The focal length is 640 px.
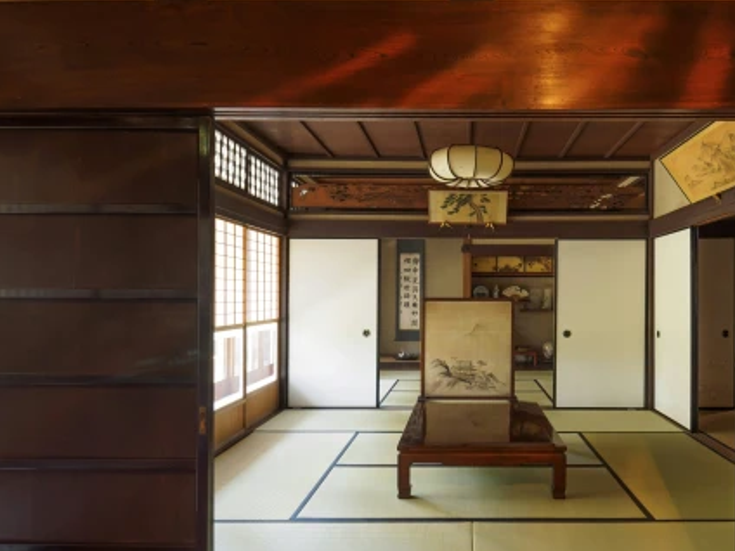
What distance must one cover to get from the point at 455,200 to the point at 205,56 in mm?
4481

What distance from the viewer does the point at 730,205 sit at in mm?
4520

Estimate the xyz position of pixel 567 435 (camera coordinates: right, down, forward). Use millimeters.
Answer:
(1824, 1461, 5514)

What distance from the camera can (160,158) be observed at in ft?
8.49

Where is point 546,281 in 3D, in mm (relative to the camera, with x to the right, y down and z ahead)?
(3286, 115, 11316)

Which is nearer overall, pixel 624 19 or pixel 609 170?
pixel 624 19

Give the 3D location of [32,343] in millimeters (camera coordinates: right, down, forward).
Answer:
(-1236, 272, 2630)

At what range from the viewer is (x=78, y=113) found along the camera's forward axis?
8.63ft

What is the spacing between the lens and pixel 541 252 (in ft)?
31.2

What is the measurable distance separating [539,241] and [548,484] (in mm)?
3633

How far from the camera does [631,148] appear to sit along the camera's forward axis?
6.34 metres

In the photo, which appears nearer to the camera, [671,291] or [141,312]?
[141,312]

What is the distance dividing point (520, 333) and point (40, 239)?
9.34 metres

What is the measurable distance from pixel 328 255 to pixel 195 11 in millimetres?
4933

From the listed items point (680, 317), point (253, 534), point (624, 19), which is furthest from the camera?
point (680, 317)

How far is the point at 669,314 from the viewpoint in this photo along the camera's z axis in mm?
6126

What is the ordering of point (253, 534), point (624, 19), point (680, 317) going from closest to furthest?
point (624, 19) < point (253, 534) < point (680, 317)

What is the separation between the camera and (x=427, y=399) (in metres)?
5.05

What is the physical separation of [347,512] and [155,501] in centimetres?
148

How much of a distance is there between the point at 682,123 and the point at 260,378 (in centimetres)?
478

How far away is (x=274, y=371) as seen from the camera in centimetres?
727

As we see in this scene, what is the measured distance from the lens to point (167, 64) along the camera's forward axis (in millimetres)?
2562
